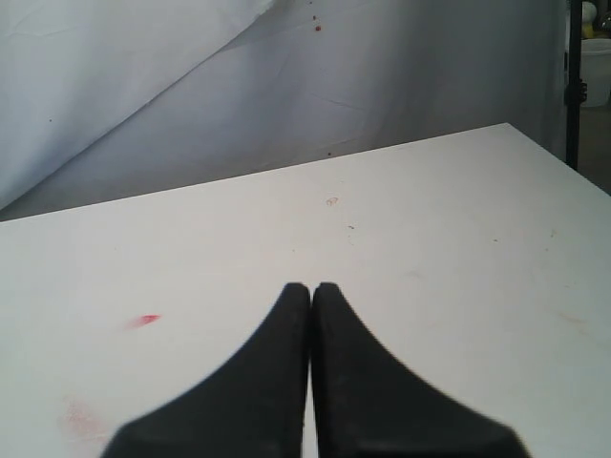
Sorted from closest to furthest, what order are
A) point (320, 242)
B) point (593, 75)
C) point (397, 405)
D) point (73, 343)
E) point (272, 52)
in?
point (397, 405), point (73, 343), point (320, 242), point (272, 52), point (593, 75)

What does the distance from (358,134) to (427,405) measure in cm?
91.2

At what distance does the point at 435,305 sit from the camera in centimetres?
39.8

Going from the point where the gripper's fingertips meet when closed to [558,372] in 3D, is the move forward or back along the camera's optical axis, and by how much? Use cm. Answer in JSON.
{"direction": "forward", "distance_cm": 20.4}

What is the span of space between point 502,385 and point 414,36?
2.312 feet

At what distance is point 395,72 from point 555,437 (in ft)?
2.399

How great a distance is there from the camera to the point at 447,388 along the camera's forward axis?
12.88 inches

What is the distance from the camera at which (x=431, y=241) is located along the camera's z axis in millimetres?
477

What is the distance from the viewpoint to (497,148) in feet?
2.076

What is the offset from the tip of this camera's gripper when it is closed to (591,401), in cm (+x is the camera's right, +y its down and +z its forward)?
(18.1, 8.8, 18.1)

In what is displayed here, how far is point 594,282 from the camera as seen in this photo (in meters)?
0.390

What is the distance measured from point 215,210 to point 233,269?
0.147 m

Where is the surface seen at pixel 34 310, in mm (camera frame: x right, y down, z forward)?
(-282, 105, 497)

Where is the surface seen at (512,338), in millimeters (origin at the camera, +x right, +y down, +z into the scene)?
(156, 96, 355)

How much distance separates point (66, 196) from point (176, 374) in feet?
2.372

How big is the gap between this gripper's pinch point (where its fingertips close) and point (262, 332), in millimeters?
34

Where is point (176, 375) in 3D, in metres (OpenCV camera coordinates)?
(-0.104, 0.134, 0.384)

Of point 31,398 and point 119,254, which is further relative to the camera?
point 119,254

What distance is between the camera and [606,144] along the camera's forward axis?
7.469 ft

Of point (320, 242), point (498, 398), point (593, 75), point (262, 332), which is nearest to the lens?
point (262, 332)

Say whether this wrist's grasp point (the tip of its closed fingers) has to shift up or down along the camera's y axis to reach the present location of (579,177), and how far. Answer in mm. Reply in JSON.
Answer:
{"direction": "up", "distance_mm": 70}

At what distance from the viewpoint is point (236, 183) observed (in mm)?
686

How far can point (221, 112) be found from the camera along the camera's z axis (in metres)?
0.915

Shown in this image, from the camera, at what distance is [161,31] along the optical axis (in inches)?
32.95

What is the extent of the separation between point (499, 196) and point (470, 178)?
54 mm

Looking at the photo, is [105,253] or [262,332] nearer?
[262,332]

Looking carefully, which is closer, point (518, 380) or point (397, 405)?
point (397, 405)
